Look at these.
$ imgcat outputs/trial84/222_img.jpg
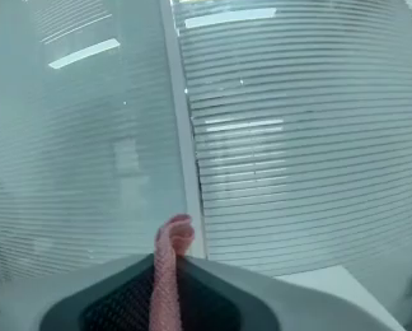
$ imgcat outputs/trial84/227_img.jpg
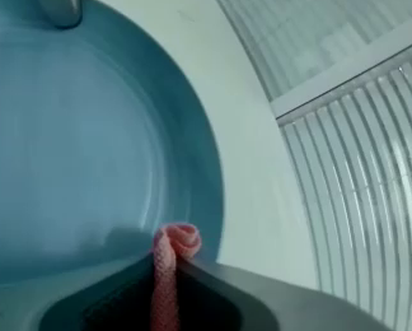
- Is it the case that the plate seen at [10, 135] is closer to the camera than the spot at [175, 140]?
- yes
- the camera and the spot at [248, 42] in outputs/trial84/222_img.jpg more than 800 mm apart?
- no
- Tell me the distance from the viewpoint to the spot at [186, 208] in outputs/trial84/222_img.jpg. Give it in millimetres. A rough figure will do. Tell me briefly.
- Looks like 504 mm.
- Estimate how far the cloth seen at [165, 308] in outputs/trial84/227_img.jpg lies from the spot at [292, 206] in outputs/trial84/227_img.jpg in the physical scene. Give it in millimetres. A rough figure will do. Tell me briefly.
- They're about 242 mm apart.
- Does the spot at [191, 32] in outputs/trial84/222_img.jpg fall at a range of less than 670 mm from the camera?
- yes
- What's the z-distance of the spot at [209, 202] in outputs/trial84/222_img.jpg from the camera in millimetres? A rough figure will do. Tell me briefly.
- 516 mm.
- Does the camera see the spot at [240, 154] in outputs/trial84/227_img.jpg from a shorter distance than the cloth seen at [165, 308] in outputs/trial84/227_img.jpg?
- no
